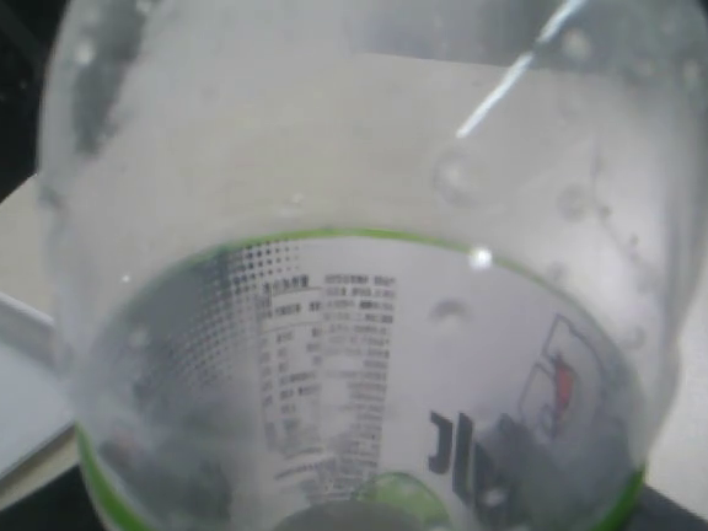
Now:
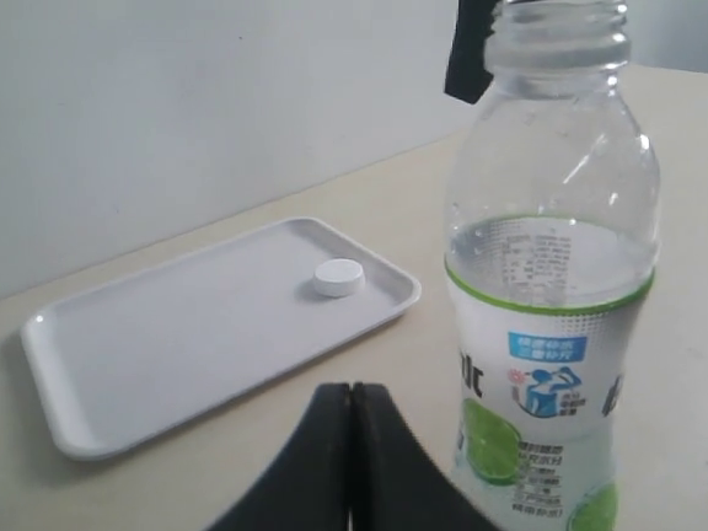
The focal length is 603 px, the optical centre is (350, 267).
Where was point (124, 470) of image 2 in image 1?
out of view
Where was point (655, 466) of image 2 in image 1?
out of view
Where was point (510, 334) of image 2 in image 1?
out of view
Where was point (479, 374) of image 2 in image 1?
out of view
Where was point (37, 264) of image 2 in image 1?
out of view
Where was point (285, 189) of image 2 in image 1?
out of view
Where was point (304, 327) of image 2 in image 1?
out of view
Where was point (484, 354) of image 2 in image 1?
out of view
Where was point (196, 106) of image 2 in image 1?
out of view
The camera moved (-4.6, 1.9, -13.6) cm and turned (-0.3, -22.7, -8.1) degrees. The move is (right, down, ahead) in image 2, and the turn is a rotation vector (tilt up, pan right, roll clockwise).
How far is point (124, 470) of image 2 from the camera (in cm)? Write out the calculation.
Same point in image 1: out of view, so can't triangulate
Depth by eye ≈ 33.3 cm
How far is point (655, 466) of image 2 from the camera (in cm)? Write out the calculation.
Same point in image 1: out of view, so can't triangulate
Depth by eye ≈ 29.9 cm
